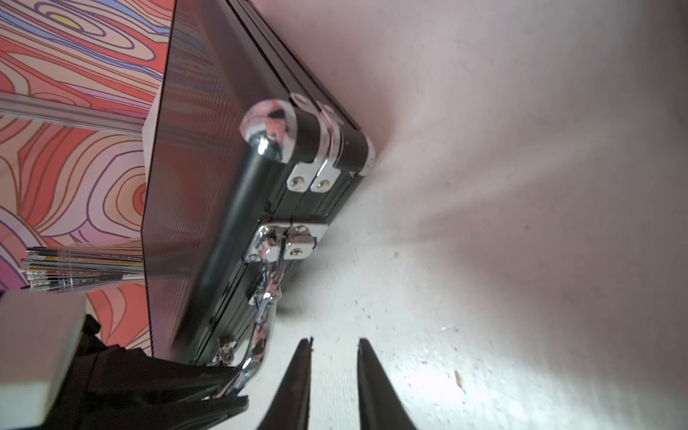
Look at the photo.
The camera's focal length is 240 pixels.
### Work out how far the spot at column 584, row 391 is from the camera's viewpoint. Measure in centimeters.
8.8 centimeters or so.

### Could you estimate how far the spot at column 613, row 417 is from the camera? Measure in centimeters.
Close to 8.3 centimeters.

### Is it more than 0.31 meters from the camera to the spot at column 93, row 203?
Yes.

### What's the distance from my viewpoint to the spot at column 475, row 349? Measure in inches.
4.4 inches, roughly.

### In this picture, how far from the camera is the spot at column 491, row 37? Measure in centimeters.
The depth is 10.4 centimeters.

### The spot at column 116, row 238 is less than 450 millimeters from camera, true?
No.

